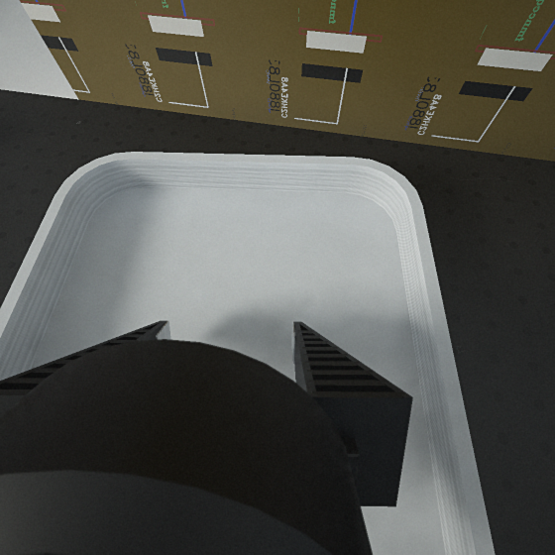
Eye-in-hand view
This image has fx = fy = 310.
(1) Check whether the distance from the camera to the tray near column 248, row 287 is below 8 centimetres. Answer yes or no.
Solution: no
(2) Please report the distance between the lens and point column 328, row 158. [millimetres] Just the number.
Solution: 193
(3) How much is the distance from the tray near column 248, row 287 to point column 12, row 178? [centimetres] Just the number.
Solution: 20
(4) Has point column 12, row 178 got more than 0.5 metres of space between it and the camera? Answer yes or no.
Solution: no
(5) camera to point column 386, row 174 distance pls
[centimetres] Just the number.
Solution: 19
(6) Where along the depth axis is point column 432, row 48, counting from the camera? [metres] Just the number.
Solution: 0.41
